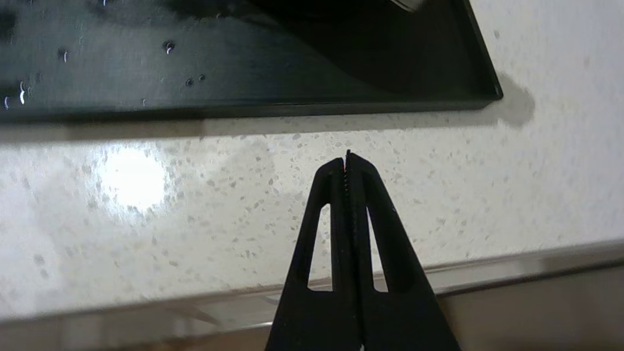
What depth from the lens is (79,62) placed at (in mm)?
210

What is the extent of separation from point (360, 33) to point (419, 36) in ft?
0.138

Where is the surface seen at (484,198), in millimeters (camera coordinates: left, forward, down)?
(-105, 232, 14)

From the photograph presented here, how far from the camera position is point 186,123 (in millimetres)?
212

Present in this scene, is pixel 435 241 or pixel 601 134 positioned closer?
pixel 435 241

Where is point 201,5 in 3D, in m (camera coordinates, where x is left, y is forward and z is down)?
(0.067, 0.237, -0.104)

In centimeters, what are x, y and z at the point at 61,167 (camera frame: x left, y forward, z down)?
(12.3, 19.0, -0.4)

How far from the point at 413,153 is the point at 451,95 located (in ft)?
0.175

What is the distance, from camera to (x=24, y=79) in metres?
0.201

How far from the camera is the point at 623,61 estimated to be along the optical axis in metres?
0.308

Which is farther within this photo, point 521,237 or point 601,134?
point 601,134

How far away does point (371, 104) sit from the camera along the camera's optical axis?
22.6 centimetres

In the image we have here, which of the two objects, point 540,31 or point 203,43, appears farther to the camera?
point 540,31

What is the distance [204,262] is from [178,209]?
3.0 centimetres

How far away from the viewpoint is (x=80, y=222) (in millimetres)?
182

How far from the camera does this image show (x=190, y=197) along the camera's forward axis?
0.645 ft

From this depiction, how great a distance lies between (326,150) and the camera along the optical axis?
0.727ft

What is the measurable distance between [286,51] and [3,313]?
7.58 inches

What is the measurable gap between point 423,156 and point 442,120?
0.031 m

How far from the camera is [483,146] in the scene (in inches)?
9.67

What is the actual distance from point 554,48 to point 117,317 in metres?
0.343

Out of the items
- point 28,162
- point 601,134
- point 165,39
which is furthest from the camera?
point 601,134

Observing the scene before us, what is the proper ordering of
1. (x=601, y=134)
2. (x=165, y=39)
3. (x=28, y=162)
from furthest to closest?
(x=601, y=134), (x=165, y=39), (x=28, y=162)
